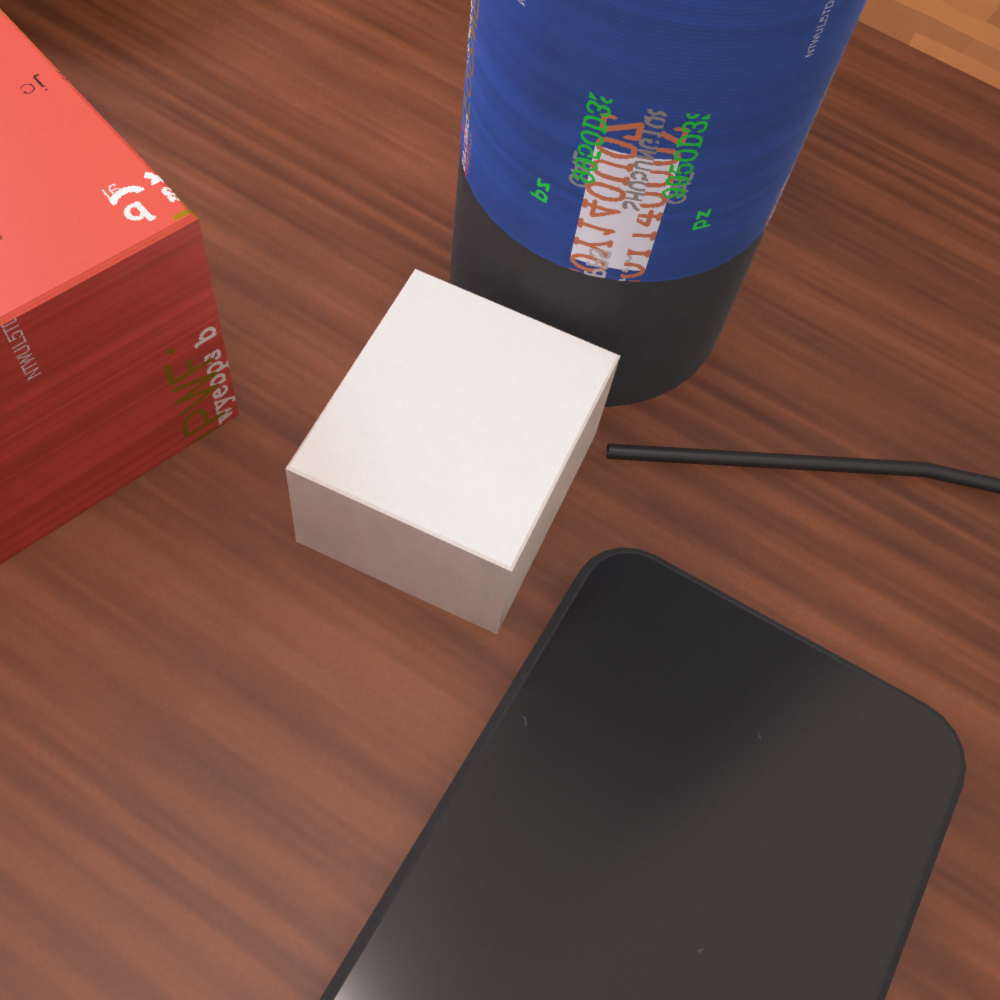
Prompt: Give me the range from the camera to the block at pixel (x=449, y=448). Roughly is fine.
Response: approx. 19 centimetres

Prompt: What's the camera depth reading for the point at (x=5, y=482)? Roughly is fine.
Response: approx. 19 centimetres

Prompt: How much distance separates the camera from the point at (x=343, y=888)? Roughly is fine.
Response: approx. 18 centimetres

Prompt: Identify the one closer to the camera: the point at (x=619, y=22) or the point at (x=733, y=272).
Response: the point at (x=619, y=22)

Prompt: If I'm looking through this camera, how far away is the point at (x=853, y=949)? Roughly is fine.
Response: approx. 18 centimetres

